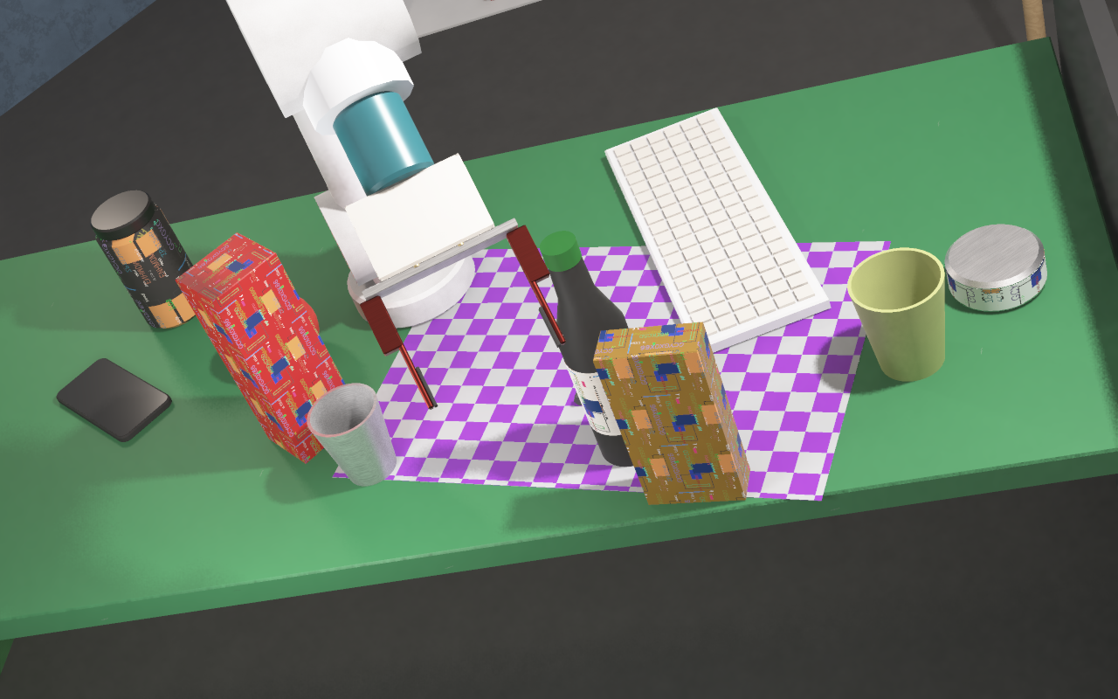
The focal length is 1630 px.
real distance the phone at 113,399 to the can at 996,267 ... 0.90 m.
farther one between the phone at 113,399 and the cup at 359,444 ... The phone.
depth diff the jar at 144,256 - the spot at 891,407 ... 0.33 m.
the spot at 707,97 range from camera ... 2.90 m.
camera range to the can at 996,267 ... 1.41 m.
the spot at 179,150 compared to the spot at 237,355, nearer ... The spot at 237,355.
